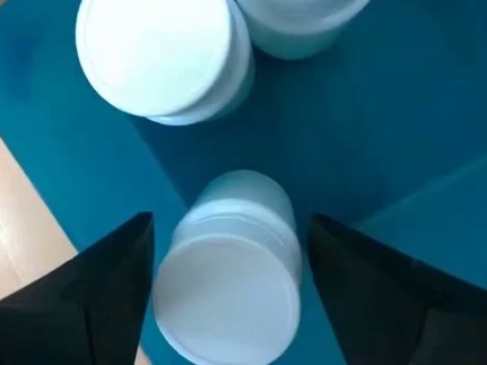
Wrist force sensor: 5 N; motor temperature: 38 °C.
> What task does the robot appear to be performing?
Picking up or placing a container
> Tell me how far the end effector's fingertips are from the pill bottle @ (228, 280). Tell me briefly.
About 3.2 centimetres from the pill bottle @ (228, 280).
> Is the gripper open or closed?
Open, at least partly
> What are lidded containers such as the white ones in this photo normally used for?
Storing small items
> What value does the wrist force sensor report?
The wrist force sensor reports 5 N.
